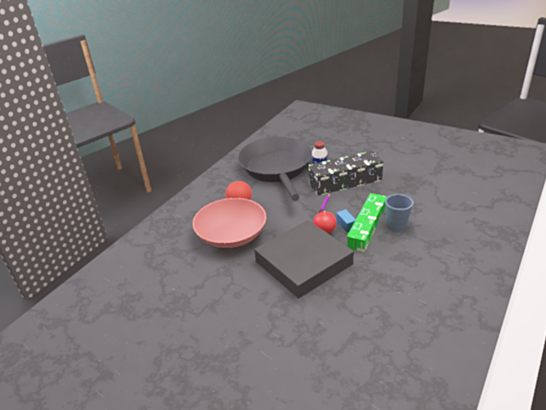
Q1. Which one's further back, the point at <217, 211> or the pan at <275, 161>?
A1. The pan at <275, 161>.

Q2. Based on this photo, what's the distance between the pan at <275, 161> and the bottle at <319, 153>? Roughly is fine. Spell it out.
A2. Seventeen centimetres.

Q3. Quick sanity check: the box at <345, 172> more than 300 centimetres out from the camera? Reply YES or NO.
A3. NO.

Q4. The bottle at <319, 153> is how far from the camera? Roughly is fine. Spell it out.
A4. One hundred fifty centimetres.

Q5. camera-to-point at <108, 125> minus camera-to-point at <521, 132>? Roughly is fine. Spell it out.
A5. Thirty-seven centimetres.

